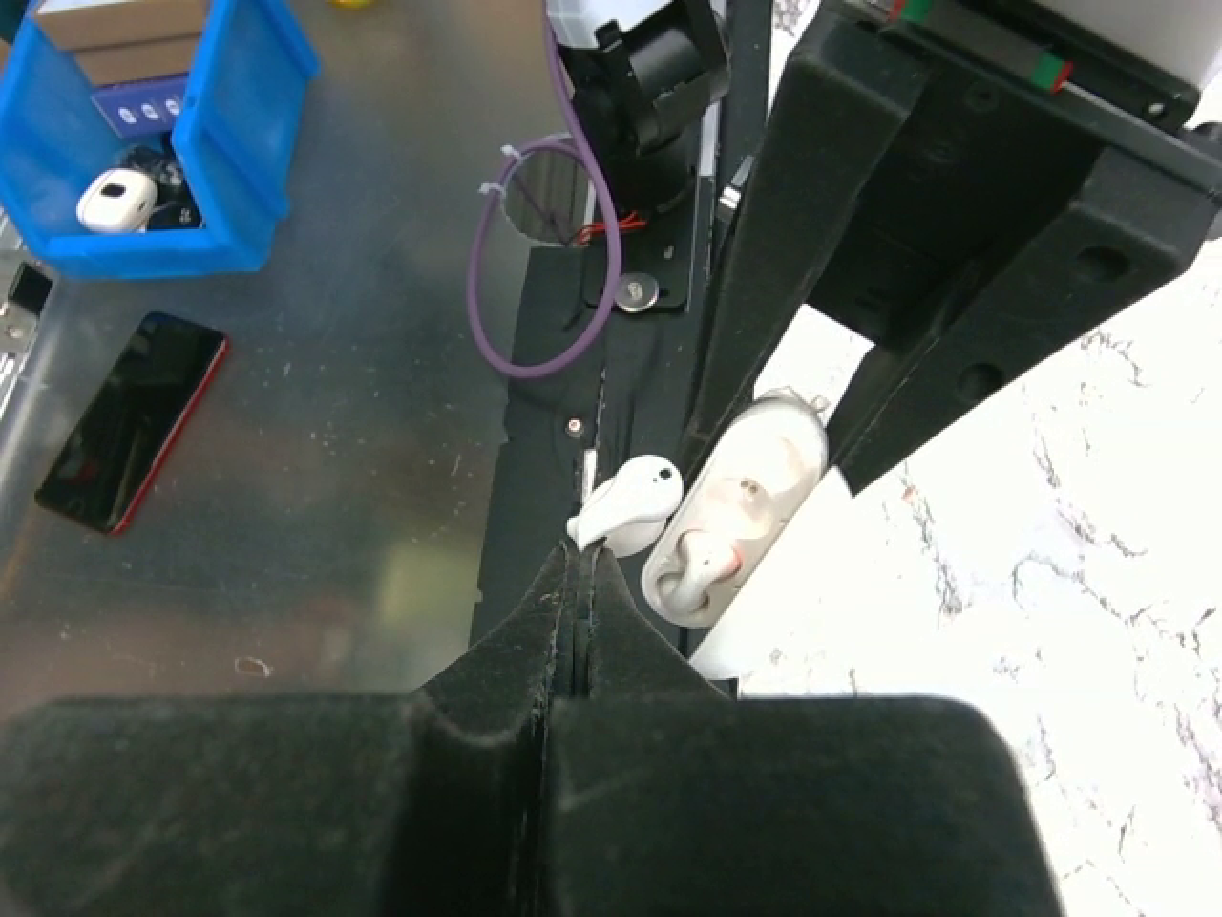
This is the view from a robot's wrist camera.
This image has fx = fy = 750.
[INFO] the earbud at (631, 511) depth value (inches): 5.3
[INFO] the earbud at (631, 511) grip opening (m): 0.019
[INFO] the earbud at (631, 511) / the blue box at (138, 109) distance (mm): 617
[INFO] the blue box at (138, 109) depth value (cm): 55.4
